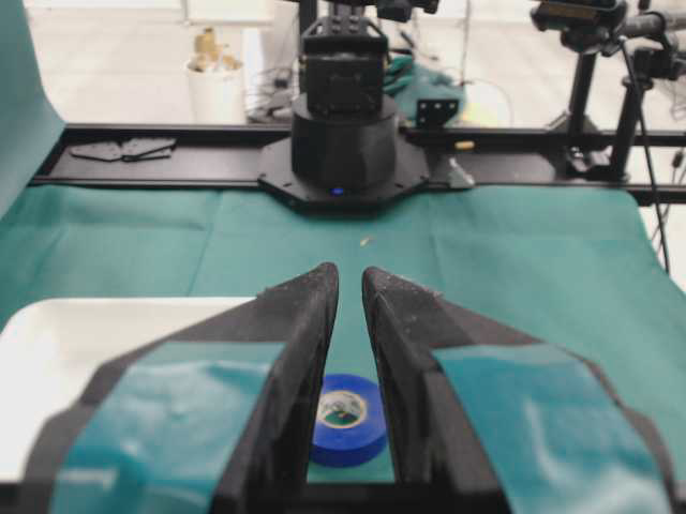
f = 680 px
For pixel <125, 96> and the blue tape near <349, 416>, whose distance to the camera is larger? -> Pixel <125, 96>
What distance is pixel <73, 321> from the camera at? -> 56.0 cm
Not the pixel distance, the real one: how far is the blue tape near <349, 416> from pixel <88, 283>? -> 30.0 cm
